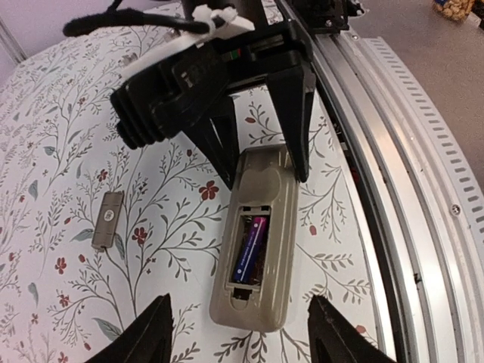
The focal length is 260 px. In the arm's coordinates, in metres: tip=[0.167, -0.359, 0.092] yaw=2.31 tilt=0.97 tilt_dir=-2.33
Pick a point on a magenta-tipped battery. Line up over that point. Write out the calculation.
Magenta-tipped battery: at (246, 264)
Where the gripper would land: (249, 309)
Error right in the picture ≈ -0.003 m
Error up in the picture ≈ 0.028 m
Picture right, in the arm's axes = (cos(yaw), sin(yaw)) = (cos(2.31), sin(2.31)) = (-0.674, 0.739)
Picture up, in the arm's axes = (-sin(yaw), cos(yaw)) = (-0.739, -0.674)
Move = error right × picture right + error up × picture up = -0.003 × (-0.674, 0.739) + 0.028 × (-0.739, -0.674) = (-0.019, -0.021) m
Goal = tip + move = (0.167, -0.359) + (-0.019, -0.021) = (0.148, -0.380) m
Distance to move = √((-0.019)² + (-0.021)²) = 0.028 m
Already lined up (within 0.02 m)? 0.028 ≥ 0.02, so no
